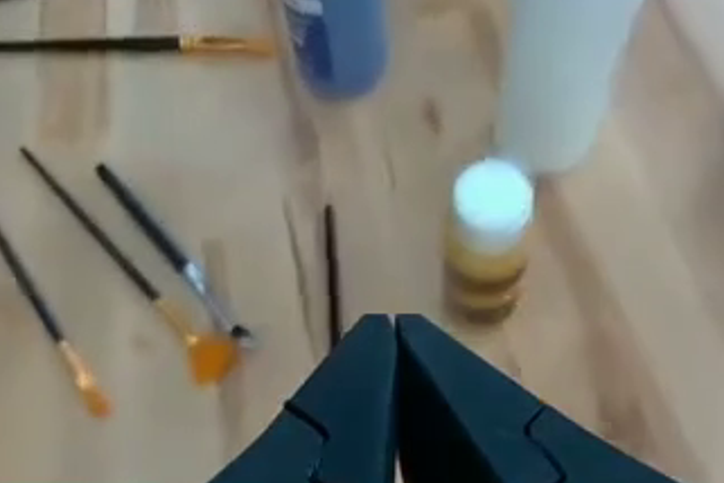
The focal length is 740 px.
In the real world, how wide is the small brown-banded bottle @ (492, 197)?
about 0.027m

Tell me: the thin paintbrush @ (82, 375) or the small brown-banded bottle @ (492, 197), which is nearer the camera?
the small brown-banded bottle

